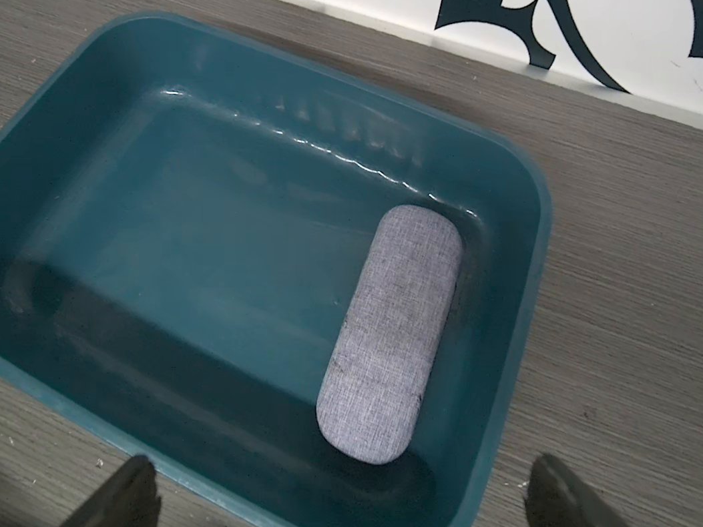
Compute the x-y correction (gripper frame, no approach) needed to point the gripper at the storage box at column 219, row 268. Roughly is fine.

left 0.10m and down 0.09m

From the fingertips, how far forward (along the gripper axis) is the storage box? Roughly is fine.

0.22m

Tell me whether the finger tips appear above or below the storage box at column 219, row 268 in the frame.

below

